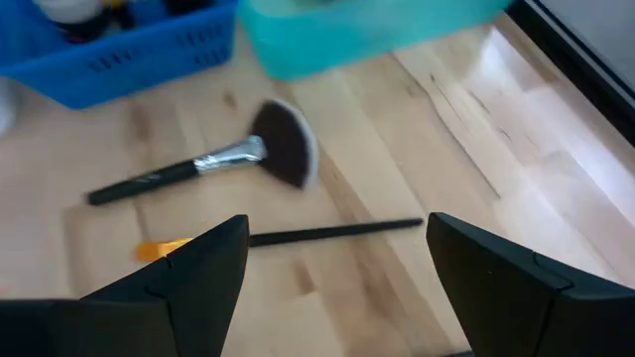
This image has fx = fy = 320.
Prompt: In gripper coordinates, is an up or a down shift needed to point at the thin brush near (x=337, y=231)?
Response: down

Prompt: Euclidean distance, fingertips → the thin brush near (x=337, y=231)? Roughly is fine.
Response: 100 millimetres

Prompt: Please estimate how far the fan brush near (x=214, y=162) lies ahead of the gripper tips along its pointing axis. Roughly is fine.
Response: 113 millimetres

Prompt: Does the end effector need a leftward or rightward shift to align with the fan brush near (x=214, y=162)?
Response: left

